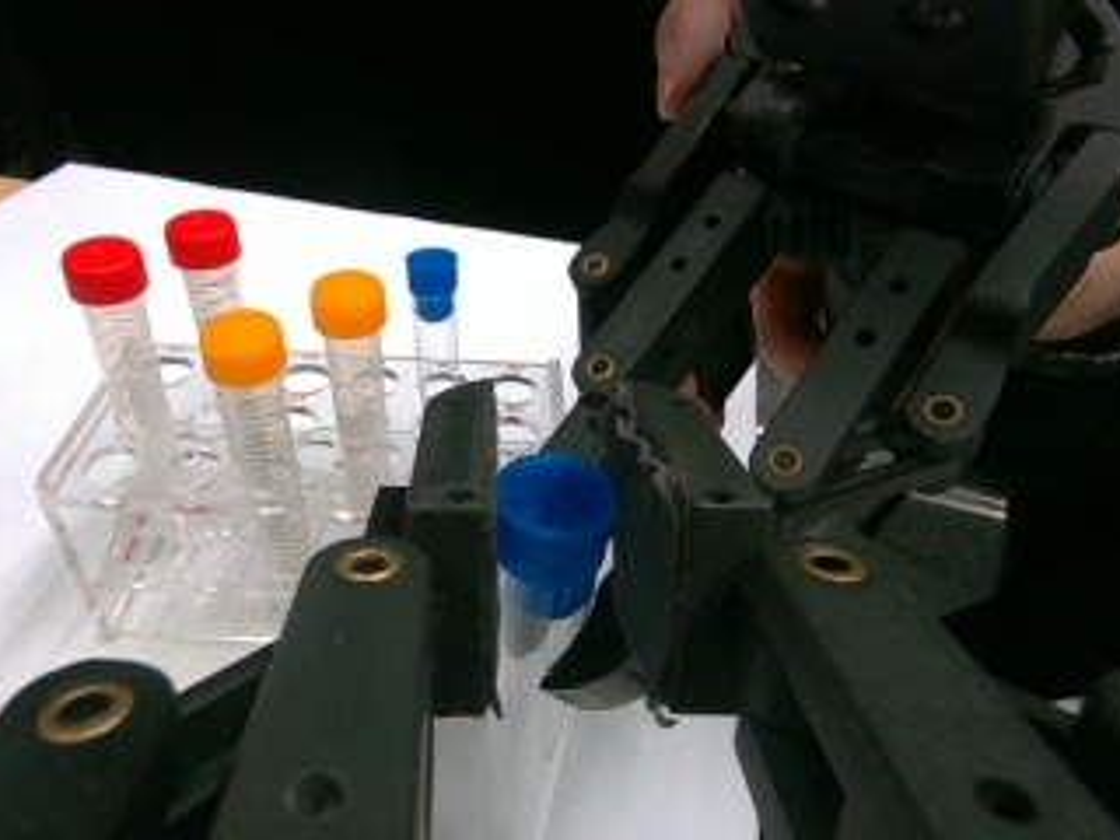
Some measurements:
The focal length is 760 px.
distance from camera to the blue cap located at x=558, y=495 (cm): 10
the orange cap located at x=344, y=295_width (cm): 2
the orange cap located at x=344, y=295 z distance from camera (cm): 21
